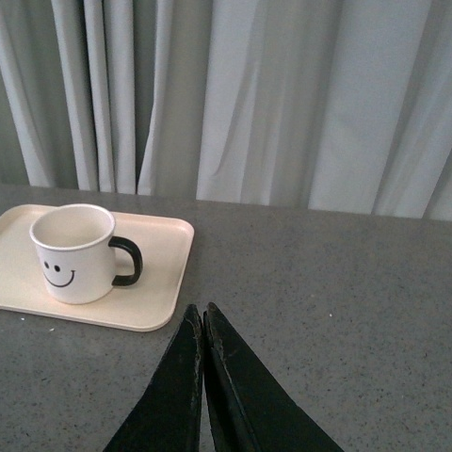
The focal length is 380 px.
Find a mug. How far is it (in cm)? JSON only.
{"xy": [88, 267], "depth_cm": 41.3}
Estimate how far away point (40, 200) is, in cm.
68.4
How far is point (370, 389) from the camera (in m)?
0.35
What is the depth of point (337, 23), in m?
0.49
